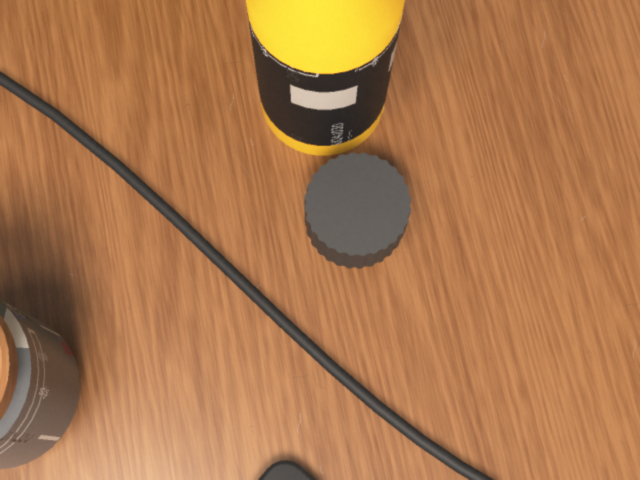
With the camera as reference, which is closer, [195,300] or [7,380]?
[7,380]

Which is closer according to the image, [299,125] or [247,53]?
[299,125]

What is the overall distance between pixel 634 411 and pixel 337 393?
140 mm

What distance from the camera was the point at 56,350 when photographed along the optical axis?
0.42 m

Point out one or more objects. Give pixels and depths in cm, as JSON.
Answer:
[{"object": "cap", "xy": [356, 210], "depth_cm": 44.4}]

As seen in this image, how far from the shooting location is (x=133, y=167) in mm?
479

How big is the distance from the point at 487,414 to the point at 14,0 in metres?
0.32

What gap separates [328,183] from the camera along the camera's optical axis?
0.45 meters

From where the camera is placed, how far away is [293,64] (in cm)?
37.8

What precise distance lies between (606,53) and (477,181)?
0.319ft

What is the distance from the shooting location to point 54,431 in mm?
426

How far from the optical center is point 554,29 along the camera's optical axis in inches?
19.57

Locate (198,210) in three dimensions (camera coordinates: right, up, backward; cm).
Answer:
(-6.0, 1.5, -47.4)

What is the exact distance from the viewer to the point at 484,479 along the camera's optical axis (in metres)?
0.44

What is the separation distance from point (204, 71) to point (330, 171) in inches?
3.70

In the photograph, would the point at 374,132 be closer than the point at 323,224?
No

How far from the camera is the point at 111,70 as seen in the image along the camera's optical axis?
1.609ft

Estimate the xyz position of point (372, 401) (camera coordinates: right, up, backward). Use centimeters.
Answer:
(2.4, -7.5, -44.7)
